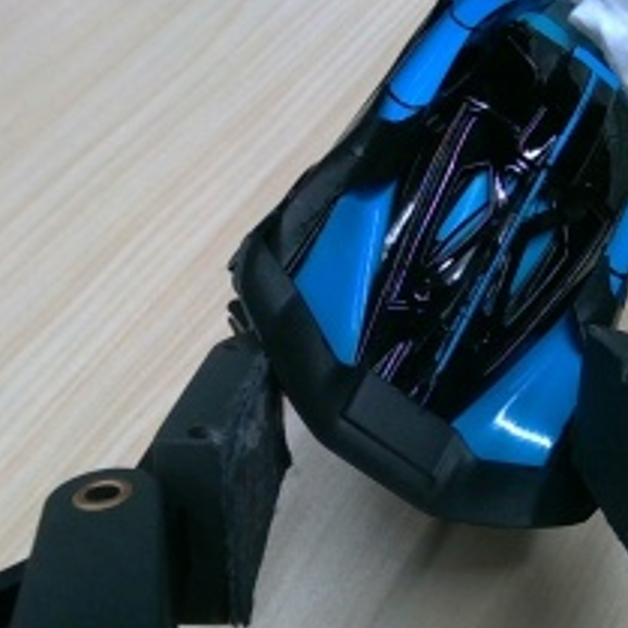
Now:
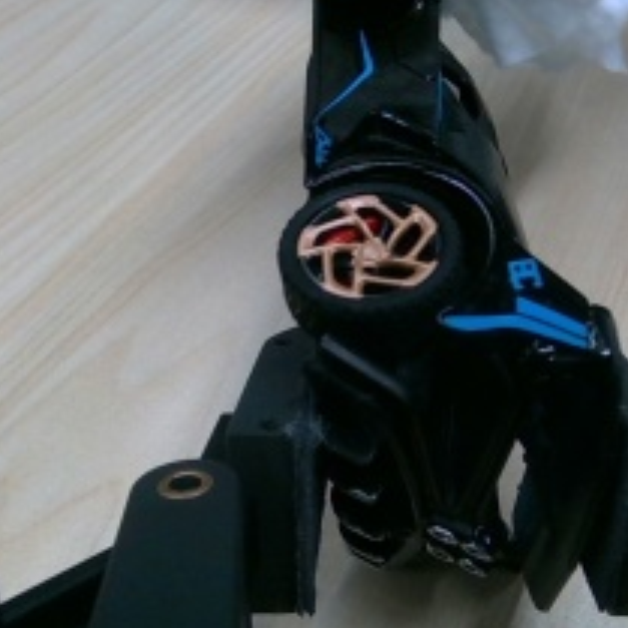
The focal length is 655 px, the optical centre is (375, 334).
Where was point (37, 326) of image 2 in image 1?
[209, 277]
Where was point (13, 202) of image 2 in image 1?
[186, 173]
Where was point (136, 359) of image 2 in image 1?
hidden
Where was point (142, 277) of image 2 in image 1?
hidden
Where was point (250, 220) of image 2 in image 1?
hidden
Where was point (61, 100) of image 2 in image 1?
[221, 78]
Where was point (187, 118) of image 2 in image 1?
[329, 83]
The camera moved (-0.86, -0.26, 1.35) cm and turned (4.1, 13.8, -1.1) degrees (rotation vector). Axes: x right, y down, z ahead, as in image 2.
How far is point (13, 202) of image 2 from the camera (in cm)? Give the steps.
In image 1: (186, 173)
Lens distortion: small
With the camera's turn undone = (186, 173) rotated by (-4.1, -13.8, 1.1) degrees = (6, 202)
Disparity in x = 6 - 13 = -7 px, too small to triangulate
Estimated depth ≈ 18.5 cm
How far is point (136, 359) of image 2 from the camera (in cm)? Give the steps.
In image 1: hidden, so can't triangulate
Estimated depth ≈ 15.1 cm
